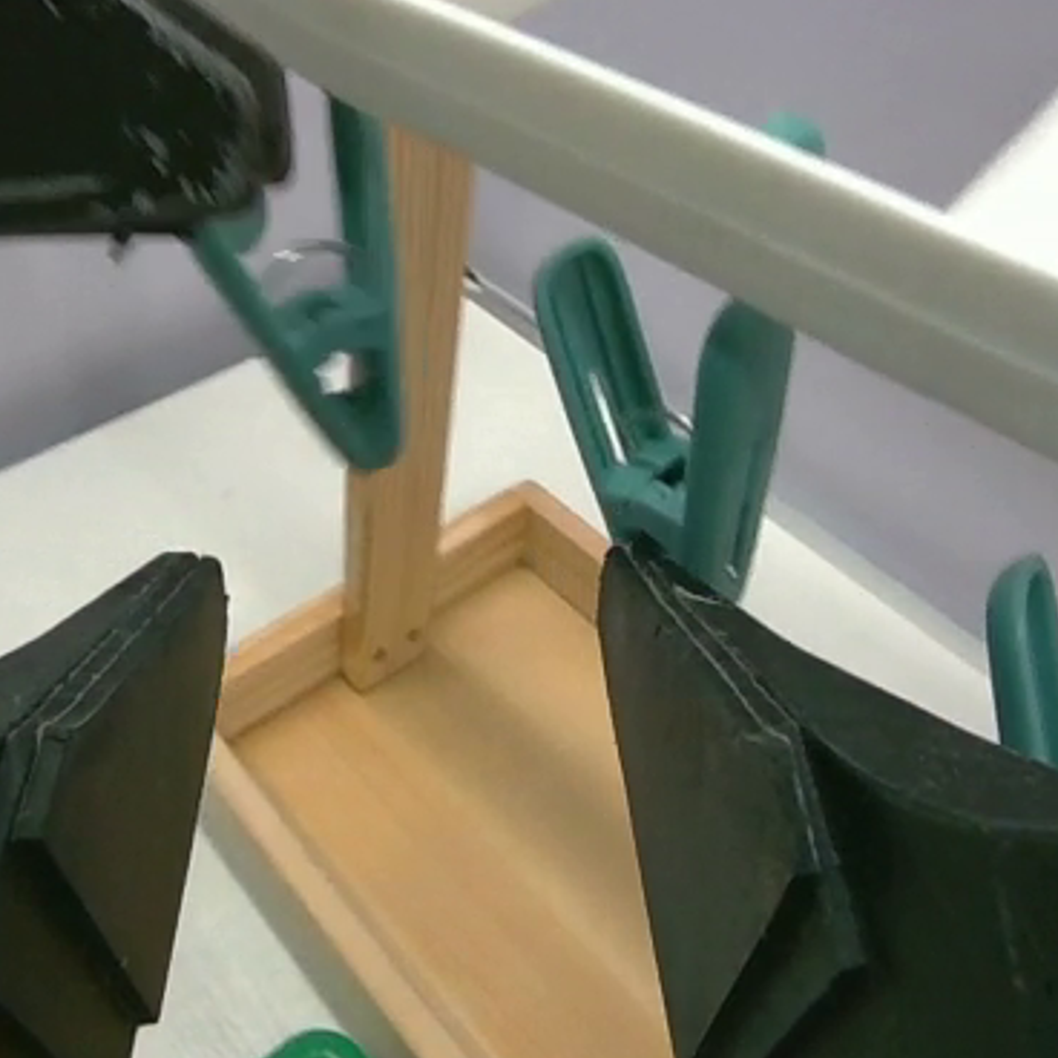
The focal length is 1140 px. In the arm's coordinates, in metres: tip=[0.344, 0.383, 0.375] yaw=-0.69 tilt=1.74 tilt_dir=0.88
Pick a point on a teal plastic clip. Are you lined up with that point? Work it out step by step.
Teal plastic clip: pixel (668, 487)
Spot straight below the gripper: below the image
Error right in the image ≈ 0.033 m
Error up in the image ≈ -0.001 m
Image right, in the arm's axes = (cos(yaw), sin(yaw)) = (cos(-0.69), sin(-0.69)) = (0.771, -0.637)
Image up, in the arm's axes = (-sin(yaw), cos(yaw)) = (0.637, 0.771)
Move = error right * image right + error up * image up = 0.033 * (0.771, -0.637) + (-0.001) * (0.637, 0.771) = (0.025, -0.022) m
Goal = tip + move = (0.344, 0.383) + (0.025, -0.022) = (0.369, 0.361) m
Length of the move = sqrt(0.025^2 + (-0.022)^2) = 0.033 m
Lined up (within 0.02 m)? 0.033 >= 0.02, so no
